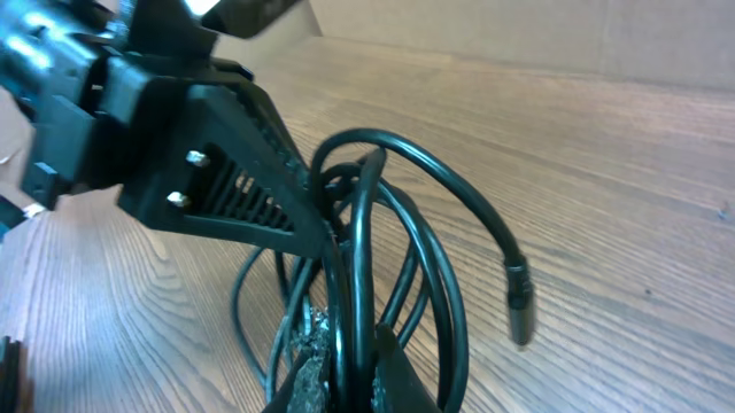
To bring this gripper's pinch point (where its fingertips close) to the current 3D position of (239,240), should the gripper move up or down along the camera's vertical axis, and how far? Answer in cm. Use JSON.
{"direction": "up", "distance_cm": 2.0}

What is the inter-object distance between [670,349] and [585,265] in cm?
7.6

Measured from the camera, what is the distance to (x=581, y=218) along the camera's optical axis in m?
0.327

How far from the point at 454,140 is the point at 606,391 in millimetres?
306

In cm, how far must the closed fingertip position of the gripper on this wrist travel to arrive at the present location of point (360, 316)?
1.4

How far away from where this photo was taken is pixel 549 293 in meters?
0.291

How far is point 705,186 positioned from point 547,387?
0.221 metres

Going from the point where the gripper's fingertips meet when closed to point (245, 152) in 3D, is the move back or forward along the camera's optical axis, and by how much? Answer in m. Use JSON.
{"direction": "forward", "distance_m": 0.048}

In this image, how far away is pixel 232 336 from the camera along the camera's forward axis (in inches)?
14.49

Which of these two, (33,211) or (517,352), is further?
(33,211)

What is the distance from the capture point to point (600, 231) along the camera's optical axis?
312 mm

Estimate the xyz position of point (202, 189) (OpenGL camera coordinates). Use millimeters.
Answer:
(-67, 6, -154)

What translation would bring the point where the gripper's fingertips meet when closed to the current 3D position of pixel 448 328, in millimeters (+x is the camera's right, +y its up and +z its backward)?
(25, -2, -16)

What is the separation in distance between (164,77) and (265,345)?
0.283 meters

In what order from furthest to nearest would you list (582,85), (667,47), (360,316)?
(582,85) > (667,47) > (360,316)

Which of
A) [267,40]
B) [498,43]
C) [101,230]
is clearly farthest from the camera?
[267,40]

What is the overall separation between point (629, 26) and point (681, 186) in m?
0.201

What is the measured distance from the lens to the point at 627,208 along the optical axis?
319 millimetres

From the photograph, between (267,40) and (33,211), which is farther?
(267,40)

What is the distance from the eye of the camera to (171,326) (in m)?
0.407

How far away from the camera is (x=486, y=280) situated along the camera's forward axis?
0.317 metres

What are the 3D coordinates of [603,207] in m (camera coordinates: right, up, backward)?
(0.212, -0.002, -0.328)

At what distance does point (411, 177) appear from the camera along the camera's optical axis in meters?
0.442

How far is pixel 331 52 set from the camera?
0.830 metres

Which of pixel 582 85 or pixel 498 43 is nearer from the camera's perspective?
pixel 582 85

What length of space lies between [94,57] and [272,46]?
916 mm

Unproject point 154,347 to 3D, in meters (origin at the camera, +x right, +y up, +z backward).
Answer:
(-0.224, -0.152, -0.394)
